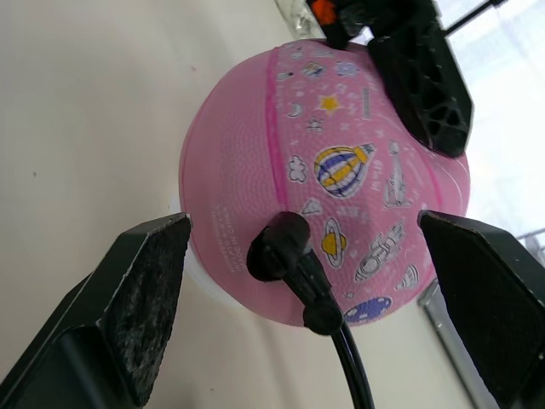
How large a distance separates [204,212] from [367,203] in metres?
0.070

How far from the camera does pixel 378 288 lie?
0.136 metres

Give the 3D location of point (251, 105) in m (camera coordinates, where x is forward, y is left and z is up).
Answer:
(0.138, 0.009, 0.040)

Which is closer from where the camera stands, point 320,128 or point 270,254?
point 270,254

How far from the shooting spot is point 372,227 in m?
0.126

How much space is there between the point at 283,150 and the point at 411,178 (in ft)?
0.178

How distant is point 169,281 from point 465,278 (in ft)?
0.239

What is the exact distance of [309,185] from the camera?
0.405ft

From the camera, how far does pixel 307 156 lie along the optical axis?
0.125m

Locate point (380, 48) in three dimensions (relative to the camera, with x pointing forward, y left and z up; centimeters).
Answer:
(13.5, -4.5, 6.3)

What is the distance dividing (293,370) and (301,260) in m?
0.171

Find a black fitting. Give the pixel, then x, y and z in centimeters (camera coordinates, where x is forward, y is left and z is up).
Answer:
(285, 246), at (10.4, -0.4, -1.4)

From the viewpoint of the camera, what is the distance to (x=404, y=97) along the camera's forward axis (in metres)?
0.141

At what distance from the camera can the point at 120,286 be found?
60 millimetres

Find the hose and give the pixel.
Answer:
(341, 348)

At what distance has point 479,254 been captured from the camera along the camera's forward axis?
7.2cm

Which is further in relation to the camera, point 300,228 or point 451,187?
point 451,187

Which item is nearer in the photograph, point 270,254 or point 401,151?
point 270,254

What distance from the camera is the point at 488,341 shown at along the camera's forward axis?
0.229 ft
